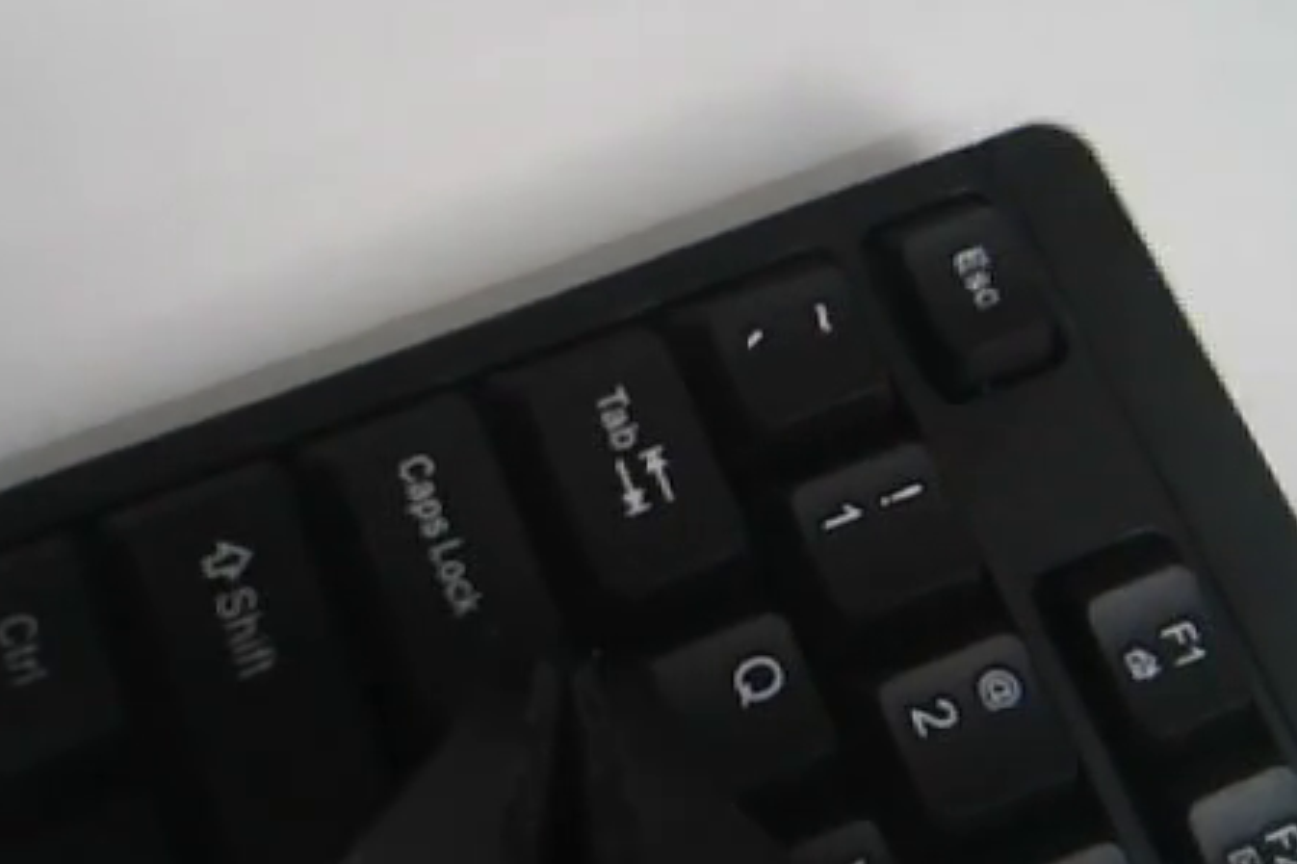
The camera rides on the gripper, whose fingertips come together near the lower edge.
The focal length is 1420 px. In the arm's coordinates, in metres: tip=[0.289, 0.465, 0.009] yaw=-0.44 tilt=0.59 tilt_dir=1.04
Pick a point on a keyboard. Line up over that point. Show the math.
Keyboard: pixel (888, 466)
Spot straight below the gripper: (543, 827)
Offset right in the image: about 0.030 m
Offset up in the image: about 0.034 m
Image right, in the arm's axes = (cos(yaw), sin(yaw)) = (cos(-0.44), sin(-0.44)) = (0.905, -0.426)
Image up, in the arm's axes = (-sin(yaw), cos(yaw)) = (0.426, 0.905)
Move = offset right * image right + offset up * image up = 0.030 * (0.905, -0.426) + 0.034 * (0.426, 0.905) = (0.042, 0.018) m
Target = tip + move = (0.289, 0.465) + (0.042, 0.018) = (0.331, 0.483) m
Length of the move = sqrt(0.042^2 + 0.018^2) = 0.046 m
Lined up before the move (within 0.02 m)? 0.046 >= 0.02, so no
